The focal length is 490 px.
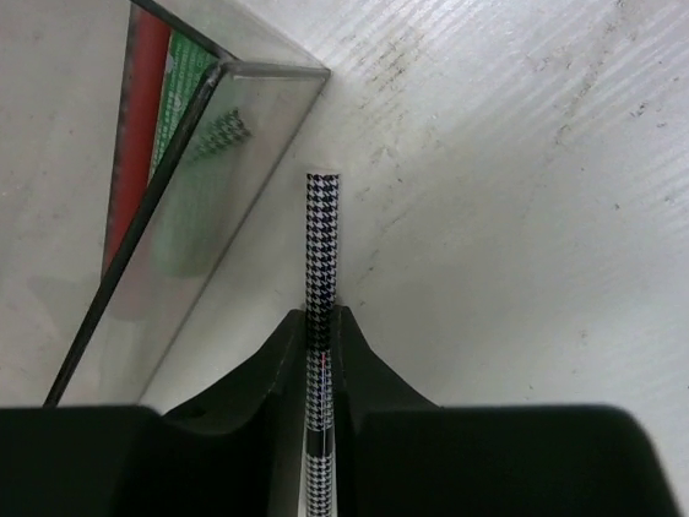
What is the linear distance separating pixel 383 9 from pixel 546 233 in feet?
0.237

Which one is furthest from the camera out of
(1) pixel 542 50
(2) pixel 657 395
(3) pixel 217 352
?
(3) pixel 217 352

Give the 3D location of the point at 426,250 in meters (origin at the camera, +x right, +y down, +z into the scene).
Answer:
(0.023, -0.002, 0.139)

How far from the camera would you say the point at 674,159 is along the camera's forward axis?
118mm

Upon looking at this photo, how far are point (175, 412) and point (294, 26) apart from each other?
101 mm

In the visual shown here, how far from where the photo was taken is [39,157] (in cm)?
15.6

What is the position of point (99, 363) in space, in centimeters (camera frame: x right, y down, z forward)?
(-9.2, 3.9, 18.0)

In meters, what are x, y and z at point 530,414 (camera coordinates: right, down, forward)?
(0.013, 0.011, 0.034)

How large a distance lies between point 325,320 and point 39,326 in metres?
0.114

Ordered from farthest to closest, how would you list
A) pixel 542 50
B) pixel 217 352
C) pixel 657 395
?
pixel 217 352 → pixel 657 395 → pixel 542 50

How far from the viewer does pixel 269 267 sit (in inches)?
5.97

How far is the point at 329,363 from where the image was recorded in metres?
0.154

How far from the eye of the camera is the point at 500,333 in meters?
0.142

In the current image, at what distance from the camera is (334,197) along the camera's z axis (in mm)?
139

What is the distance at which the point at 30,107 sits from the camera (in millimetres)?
151

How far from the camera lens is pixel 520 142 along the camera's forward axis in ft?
0.408

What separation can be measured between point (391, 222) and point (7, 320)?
15.4 cm

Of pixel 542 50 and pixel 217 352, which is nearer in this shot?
pixel 542 50

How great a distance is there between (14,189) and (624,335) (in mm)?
198

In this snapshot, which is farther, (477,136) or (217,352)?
(217,352)

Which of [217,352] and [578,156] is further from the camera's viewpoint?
[217,352]

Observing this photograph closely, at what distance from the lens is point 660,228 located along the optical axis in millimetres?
124

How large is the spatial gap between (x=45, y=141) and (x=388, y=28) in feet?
0.374
